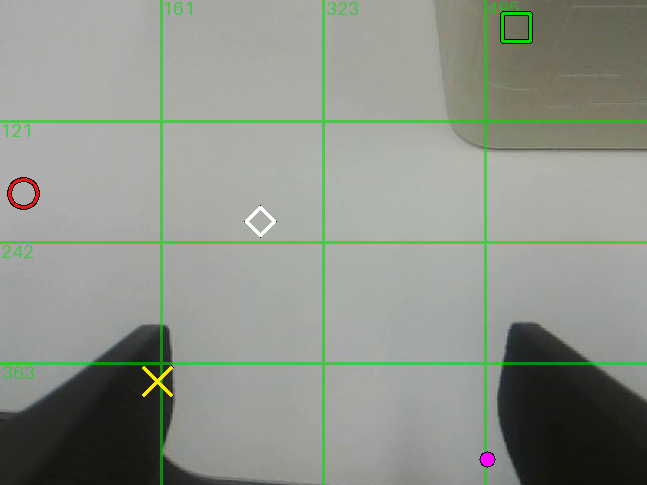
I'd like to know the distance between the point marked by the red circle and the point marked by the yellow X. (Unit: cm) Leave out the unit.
34.5
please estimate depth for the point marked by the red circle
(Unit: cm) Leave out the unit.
40.6
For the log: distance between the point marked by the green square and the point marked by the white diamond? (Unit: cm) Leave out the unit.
19.3
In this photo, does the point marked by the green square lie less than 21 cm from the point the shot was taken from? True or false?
False
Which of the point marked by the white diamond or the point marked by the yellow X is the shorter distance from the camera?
point marked by the yellow X
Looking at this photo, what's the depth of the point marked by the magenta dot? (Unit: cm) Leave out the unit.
31.5
